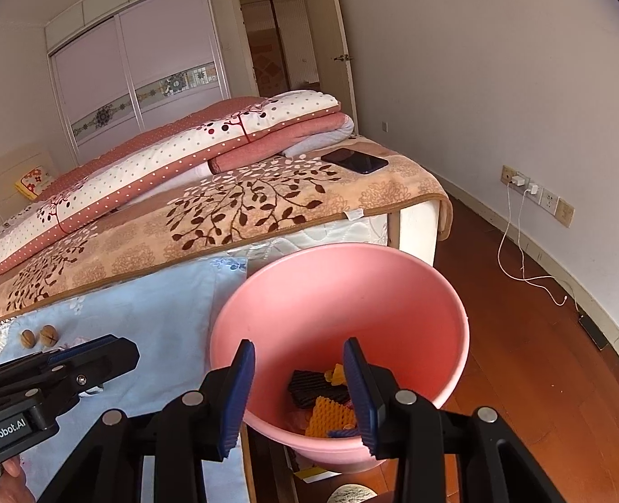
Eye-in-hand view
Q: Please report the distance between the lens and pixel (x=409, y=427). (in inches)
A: It's about 2.5 inches away.
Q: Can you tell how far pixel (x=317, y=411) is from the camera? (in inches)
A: About 11.3 inches from the camera.
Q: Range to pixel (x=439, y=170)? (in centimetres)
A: Maybe 158.3 centimetres.
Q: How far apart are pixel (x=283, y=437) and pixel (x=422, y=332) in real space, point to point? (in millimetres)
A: Looks like 179 millimetres.
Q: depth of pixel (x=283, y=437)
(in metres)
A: Somewhere near 0.146 metres.
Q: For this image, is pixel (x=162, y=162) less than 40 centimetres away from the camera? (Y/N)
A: N
